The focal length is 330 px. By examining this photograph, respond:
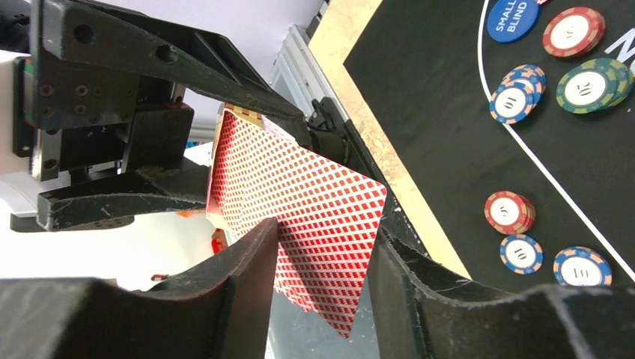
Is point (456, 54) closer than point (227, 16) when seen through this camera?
Yes

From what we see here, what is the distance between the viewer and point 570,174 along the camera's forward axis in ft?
0.950

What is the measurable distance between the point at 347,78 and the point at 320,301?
1.465ft

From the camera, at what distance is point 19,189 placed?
1.081 ft

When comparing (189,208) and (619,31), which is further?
(619,31)

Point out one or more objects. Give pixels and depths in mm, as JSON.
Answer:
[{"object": "red-backed cards", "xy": [299, 194], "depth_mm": 136}]

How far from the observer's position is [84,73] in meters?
0.154

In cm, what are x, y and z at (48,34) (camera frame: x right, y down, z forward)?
(-11.1, -6.0, 13.0)

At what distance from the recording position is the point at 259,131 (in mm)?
152

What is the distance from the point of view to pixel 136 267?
2.214m

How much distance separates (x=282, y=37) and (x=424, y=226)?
480 mm

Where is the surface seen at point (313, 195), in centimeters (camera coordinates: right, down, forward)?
(-0.4, 0.5, 13.3)

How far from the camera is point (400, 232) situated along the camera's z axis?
0.444 meters

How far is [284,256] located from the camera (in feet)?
0.476

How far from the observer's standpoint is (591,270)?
0.269m

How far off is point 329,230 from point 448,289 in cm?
6.7

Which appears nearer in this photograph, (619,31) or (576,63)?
(619,31)

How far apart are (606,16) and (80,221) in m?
0.412
